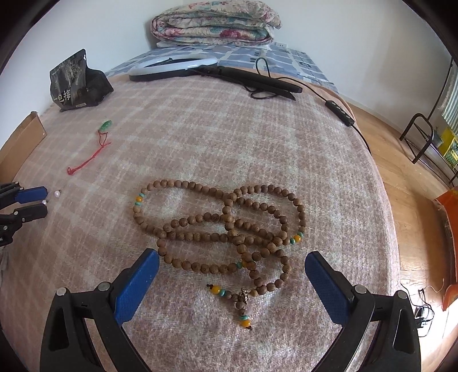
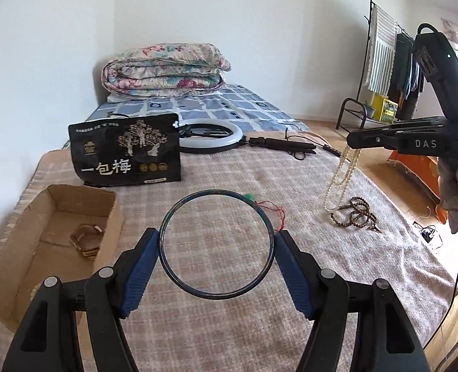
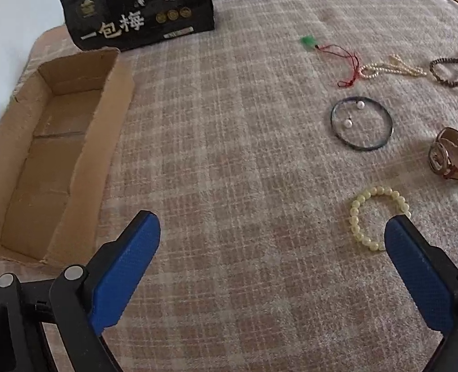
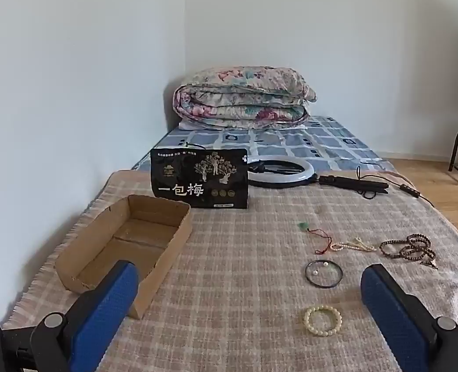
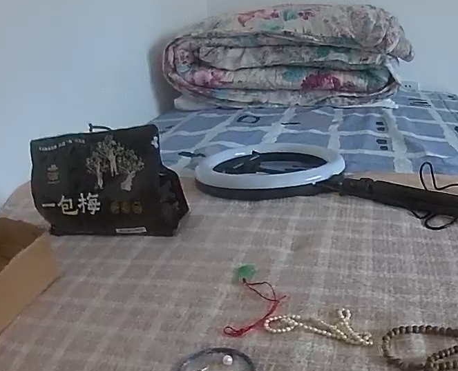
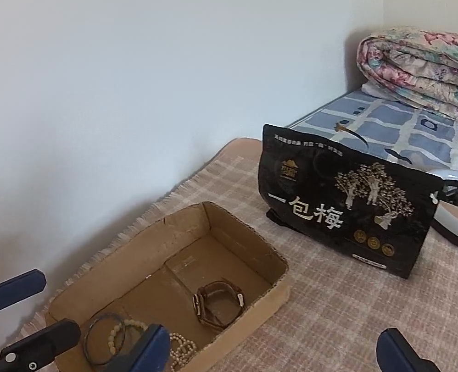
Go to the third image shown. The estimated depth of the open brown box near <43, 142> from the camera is thirty-two centimetres.
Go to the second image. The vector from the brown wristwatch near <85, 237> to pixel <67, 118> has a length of sixty-two centimetres.
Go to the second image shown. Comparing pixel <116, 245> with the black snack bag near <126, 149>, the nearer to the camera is pixel <116, 245>.
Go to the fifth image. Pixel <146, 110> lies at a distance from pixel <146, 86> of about eight centimetres.
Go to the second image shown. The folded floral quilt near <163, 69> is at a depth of ninety-seven centimetres.
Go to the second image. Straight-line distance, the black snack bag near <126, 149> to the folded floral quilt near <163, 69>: eighty-five centimetres.
